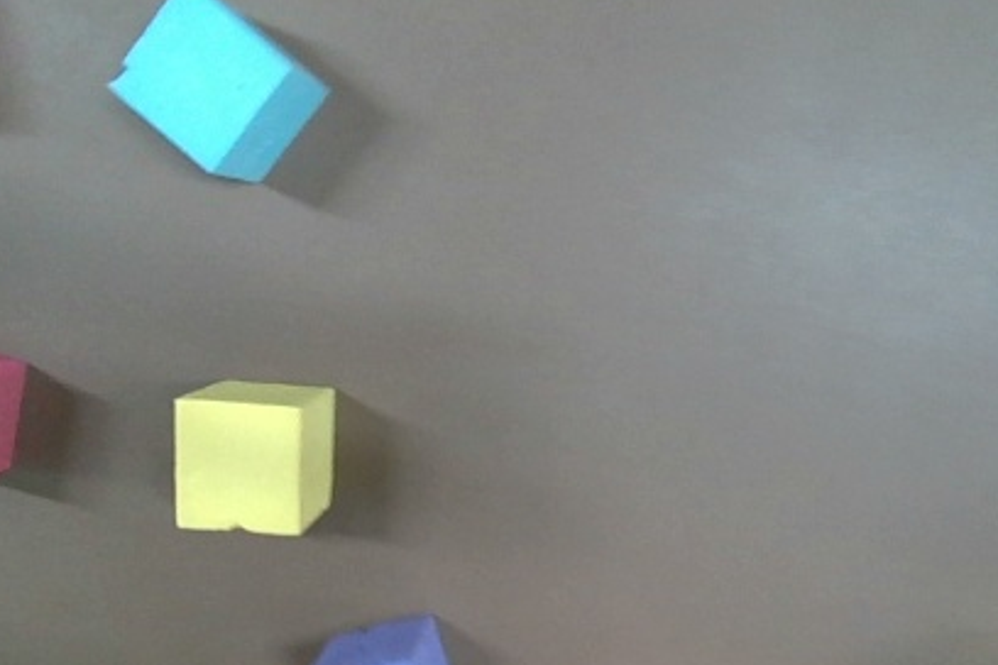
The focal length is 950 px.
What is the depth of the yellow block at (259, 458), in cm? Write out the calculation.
Real size ≈ 7.1 cm
Opposite edges: (177, 458), (331, 458)
Size in the image = 331 − 177 = 154 px
Distance = focal length × real size ÷ size in the image = 950 × 7.1 ÷ 154 = 43.8 cm
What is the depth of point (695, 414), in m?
0.479
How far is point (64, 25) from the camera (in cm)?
45.9
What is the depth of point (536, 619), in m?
0.502
